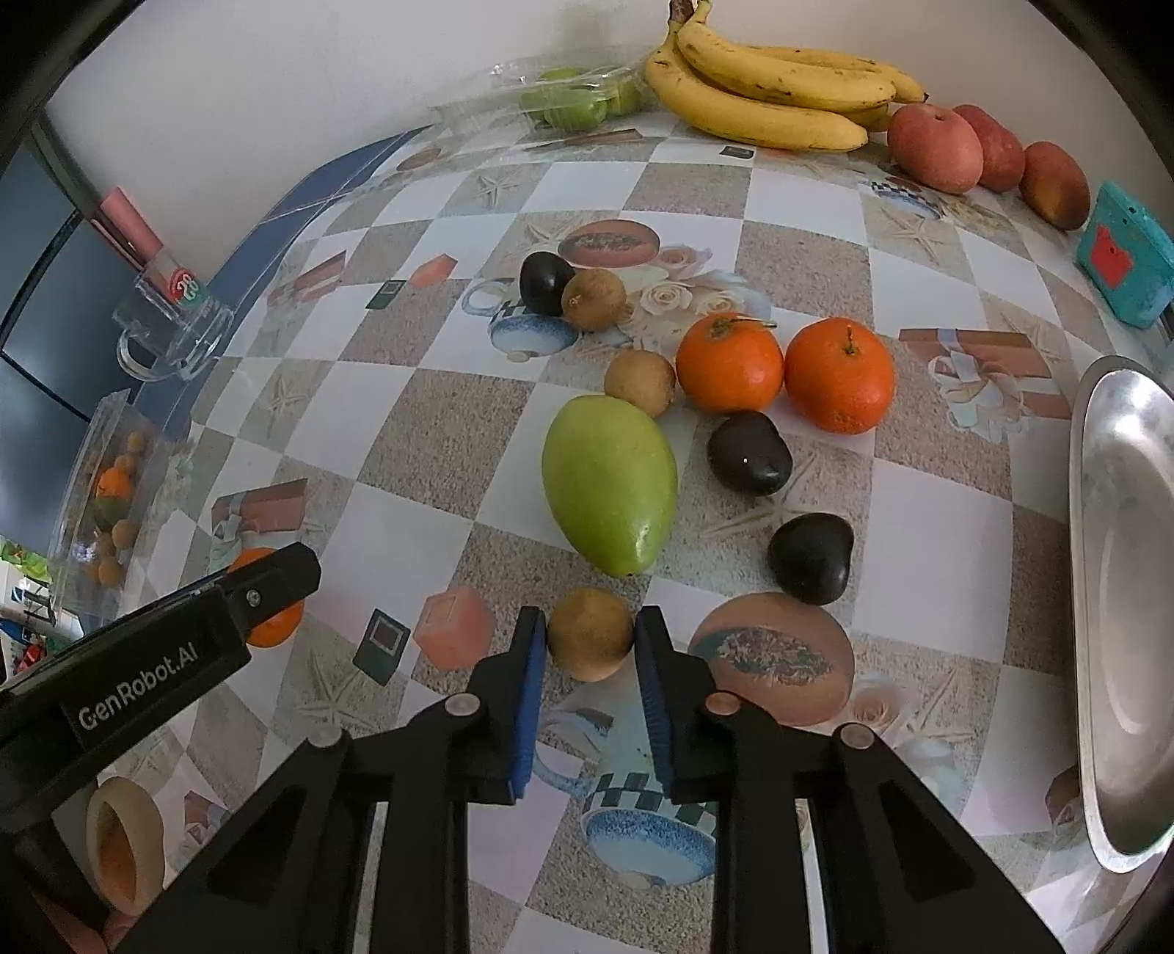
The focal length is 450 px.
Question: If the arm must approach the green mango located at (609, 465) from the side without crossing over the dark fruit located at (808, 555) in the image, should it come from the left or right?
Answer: Left.

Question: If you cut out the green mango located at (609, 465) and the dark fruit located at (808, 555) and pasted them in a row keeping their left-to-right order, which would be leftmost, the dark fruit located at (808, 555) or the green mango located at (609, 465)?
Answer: The green mango.

